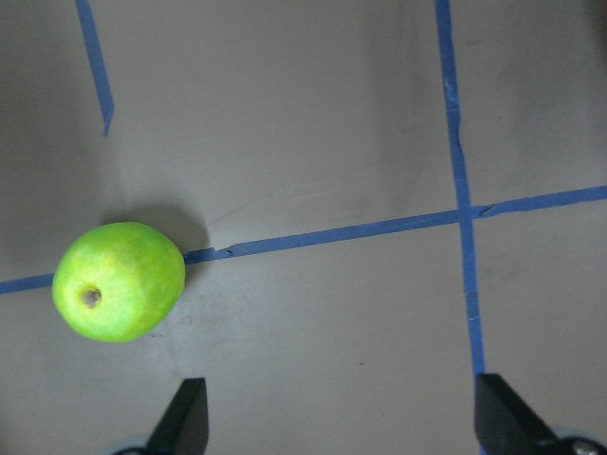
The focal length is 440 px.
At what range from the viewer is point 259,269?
1.106ft

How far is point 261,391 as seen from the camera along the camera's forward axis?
0.36 m

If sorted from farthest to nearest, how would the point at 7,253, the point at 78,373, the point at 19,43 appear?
the point at 78,373 > the point at 7,253 > the point at 19,43

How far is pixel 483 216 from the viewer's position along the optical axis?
0.33 meters

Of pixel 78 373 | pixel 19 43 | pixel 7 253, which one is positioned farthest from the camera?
pixel 78 373

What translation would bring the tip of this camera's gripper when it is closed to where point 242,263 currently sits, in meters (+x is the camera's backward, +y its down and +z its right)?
(-0.176, -0.030, -0.060)

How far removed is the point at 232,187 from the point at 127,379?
18.2 cm

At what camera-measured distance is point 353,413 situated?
1.193 feet

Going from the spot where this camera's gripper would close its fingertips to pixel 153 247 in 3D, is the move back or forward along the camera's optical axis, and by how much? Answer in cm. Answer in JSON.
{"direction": "forward", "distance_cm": 12.7}

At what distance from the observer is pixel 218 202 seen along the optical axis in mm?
326

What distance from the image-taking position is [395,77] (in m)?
0.31

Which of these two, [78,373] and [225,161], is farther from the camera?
[78,373]

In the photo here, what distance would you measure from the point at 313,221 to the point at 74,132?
18.4 cm

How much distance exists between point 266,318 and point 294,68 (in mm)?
187

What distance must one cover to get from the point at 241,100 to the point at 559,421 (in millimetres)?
363

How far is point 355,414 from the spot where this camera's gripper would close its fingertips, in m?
0.23

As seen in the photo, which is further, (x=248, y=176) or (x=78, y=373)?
(x=78, y=373)

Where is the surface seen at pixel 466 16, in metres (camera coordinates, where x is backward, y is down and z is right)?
(-0.298, -0.143, 0.109)

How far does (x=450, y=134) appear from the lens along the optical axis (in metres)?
0.32

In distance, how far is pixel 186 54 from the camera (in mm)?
304

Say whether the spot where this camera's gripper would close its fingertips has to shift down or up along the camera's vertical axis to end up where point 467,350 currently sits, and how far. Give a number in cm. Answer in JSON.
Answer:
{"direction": "down", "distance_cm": 4.0}

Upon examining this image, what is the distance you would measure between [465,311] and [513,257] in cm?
5.5

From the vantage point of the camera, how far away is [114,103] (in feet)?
1.02

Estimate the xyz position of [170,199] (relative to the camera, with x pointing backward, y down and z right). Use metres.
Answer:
(-0.326, -0.021, -0.100)

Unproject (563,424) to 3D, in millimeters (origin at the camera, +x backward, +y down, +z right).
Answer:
(-366, 164, 216)

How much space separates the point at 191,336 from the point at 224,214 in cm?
10.3

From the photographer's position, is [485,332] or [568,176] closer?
[568,176]
